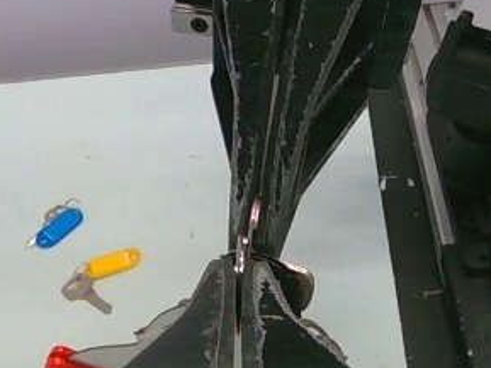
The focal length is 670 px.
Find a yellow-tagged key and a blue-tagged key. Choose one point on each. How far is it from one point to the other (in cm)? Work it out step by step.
Yellow-tagged key: at (106, 267), depth ≈ 55.7 cm
Blue-tagged key: at (63, 217), depth ≈ 60.8 cm
Difference across the image ≈ 6.4 cm
Depth difference = 60.8 - 55.7 = 5.1 cm
Straight-line distance = √(difference across the image² + depth difference²) = √(6.4² + 5.1²) = 8.2 cm
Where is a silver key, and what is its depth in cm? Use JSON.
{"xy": [79, 289], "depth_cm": 54.7}
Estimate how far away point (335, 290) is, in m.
0.513
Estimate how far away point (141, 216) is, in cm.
60.1
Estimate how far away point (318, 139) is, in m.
0.191
